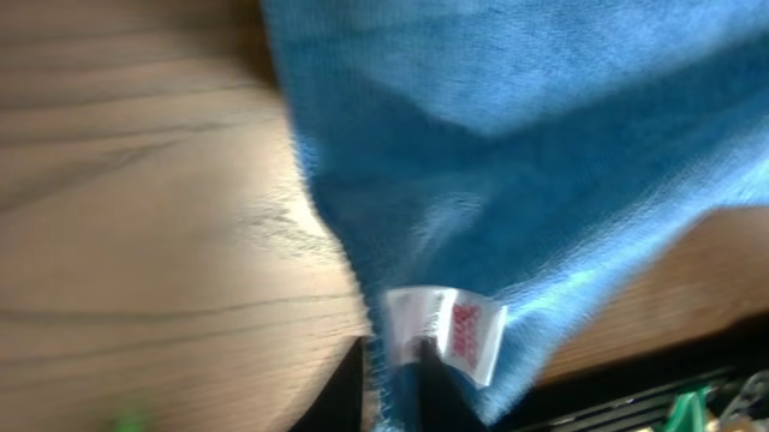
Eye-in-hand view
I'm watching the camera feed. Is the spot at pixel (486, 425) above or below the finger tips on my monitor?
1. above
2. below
2. below

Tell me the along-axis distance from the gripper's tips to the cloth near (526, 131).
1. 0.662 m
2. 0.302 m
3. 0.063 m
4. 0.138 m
3. 0.063 m

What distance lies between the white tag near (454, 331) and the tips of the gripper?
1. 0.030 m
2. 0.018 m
2. 0.018 m

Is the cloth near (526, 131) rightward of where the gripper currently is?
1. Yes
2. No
1. Yes

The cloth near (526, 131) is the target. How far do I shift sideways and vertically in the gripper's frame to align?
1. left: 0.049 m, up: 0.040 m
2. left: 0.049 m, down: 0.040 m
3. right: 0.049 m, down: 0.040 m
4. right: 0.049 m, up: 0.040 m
4. right: 0.049 m, up: 0.040 m

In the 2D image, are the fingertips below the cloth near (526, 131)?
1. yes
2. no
1. yes

